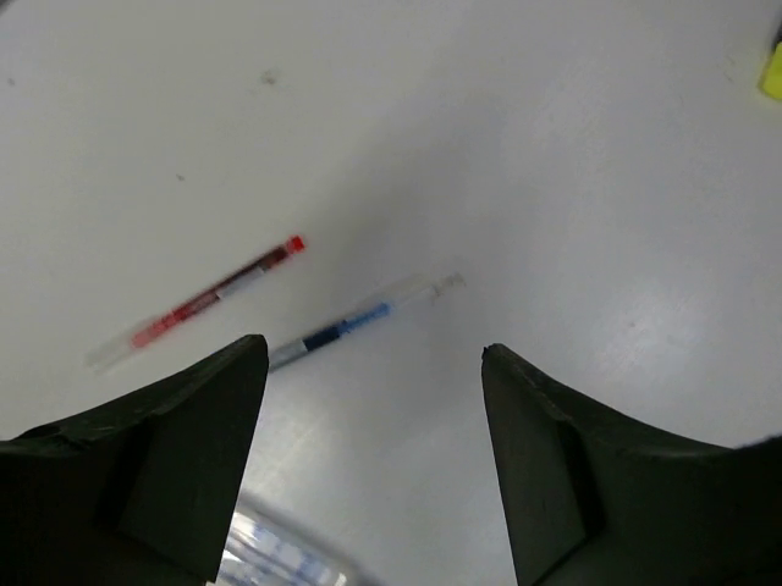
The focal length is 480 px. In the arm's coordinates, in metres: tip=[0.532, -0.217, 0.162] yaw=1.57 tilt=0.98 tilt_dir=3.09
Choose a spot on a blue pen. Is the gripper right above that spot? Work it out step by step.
Blue pen: pixel (379, 310)
Spot straight below the gripper: (364, 348)
Gap right in the image ≈ 0.009 m
Gap up in the image ≈ 0.022 m
Image right, in the arm's axes = (cos(yaw), sin(yaw)) = (cos(1.57), sin(1.57)) = (0.001, 1.000)
Image up, in the arm's axes = (-sin(yaw), cos(yaw)) = (-1.000, 0.001)
Move = gap right · image right + gap up · image up = 0.009 · (0.001, 1.000) + 0.022 · (-1.000, 0.001) = (-0.022, 0.009) m
Target = tip + move = (0.532, -0.217) + (-0.022, 0.009) = (0.510, -0.208) m
Length of the move = √((-0.022)² + 0.009²) = 0.024 m
Lined up (within 0.02 m)? 0.024 ≥ 0.02, so no
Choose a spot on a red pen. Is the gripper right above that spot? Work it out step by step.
Red pen: pixel (153, 329)
Spot straight below the gripper: (364, 348)
Gap right in the image ≈ -0.124 m
Gap up in the image ≈ 0.009 m
Image right, in the arm's axes = (cos(yaw), sin(yaw)) = (cos(1.57), sin(1.57)) = (0.001, 1.000)
Image up, in the arm's axes = (-sin(yaw), cos(yaw)) = (-1.000, 0.001)
Move = gap right · image right + gap up · image up = -0.124 · (0.001, 1.000) + 0.009 · (-1.000, 0.001) = (-0.009, -0.124) m
Target = tip + move = (0.532, -0.217) + (-0.009, -0.124) = (0.523, -0.341) m
Length of the move = √((-0.009)² + (-0.124)²) = 0.124 m
Lined up (within 0.02 m)? 0.124 ≥ 0.02, so no
